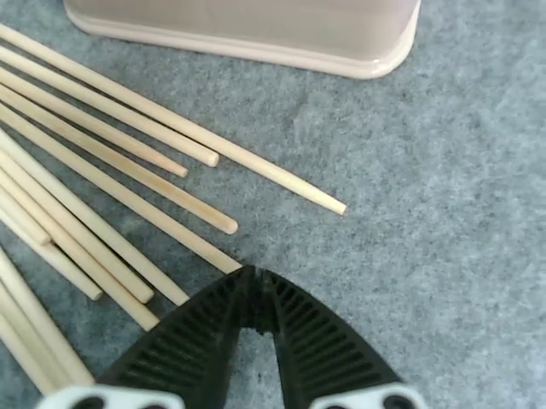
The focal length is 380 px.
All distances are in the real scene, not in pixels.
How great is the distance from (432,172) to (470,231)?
0.024 metres

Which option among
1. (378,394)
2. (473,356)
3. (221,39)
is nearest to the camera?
(378,394)

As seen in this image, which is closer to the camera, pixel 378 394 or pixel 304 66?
pixel 378 394

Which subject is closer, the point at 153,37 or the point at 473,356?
the point at 473,356

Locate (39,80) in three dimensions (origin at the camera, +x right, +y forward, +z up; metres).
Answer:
(-0.100, 0.158, 0.051)

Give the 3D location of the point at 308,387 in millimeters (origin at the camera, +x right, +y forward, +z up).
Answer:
(5, 78, -37)

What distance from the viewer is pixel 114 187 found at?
0.146 m

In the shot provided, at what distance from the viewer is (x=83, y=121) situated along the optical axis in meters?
0.151

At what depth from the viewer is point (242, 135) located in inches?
5.84

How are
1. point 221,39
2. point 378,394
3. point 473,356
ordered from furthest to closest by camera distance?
point 221,39, point 473,356, point 378,394

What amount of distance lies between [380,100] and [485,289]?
0.077m

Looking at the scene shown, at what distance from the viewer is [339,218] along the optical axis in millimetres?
140

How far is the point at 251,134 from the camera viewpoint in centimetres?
14.8

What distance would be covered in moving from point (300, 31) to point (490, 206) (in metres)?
0.090

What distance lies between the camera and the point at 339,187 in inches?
5.58

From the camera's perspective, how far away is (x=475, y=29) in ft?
0.486

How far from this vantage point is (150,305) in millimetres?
139

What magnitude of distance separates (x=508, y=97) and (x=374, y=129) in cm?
5.0

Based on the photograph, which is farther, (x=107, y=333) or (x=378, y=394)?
(x=107, y=333)

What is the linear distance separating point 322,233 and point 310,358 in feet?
0.193

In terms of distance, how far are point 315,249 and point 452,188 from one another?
54 millimetres

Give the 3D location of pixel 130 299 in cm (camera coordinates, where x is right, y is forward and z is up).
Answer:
(-5.4, 13.8, -3.4)

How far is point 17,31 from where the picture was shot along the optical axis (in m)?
0.164
